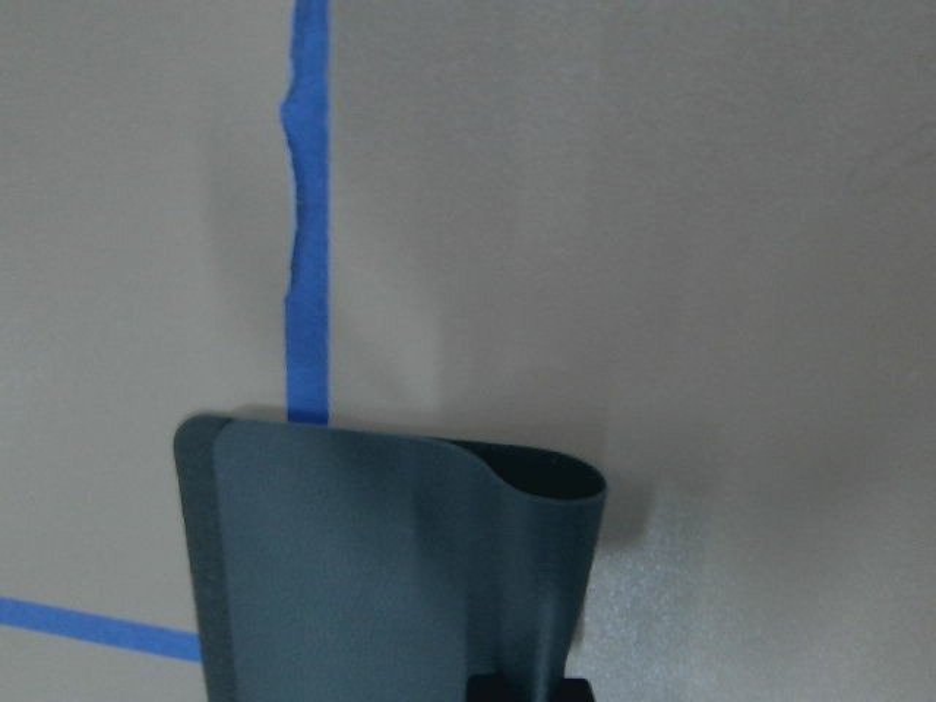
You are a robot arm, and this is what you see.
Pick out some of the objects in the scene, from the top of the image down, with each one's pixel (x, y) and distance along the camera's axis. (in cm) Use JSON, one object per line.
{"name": "blue tape strip", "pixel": [304, 108], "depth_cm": 13.9}
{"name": "blue tape strip", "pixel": [135, 636], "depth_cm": 19.8}

